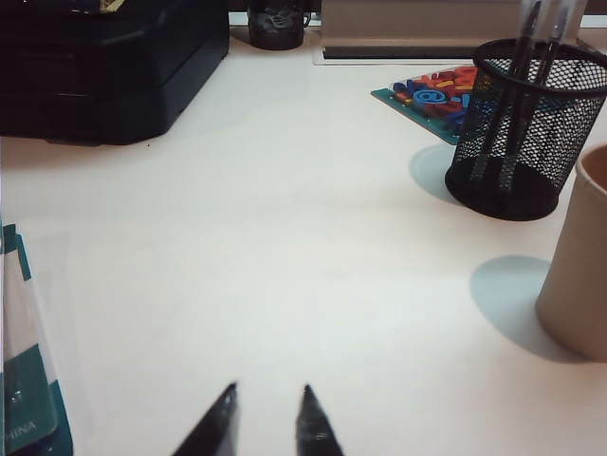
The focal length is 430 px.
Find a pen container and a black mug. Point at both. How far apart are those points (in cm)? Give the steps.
Pen container: pixel (525, 128), depth ≈ 26.7 cm
Black mug: pixel (277, 21), depth ≈ 55.1 cm
Offset across the image ≈ 26.8 cm
Depth offset = 55.1 − 26.7 = 28.4 cm
Straight-line distance = √(offset across the image² + depth offset²) = √(26.8² + 28.4²) = 39.0 cm
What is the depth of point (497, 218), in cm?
31.0
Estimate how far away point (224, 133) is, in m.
0.400
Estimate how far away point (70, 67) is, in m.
0.333
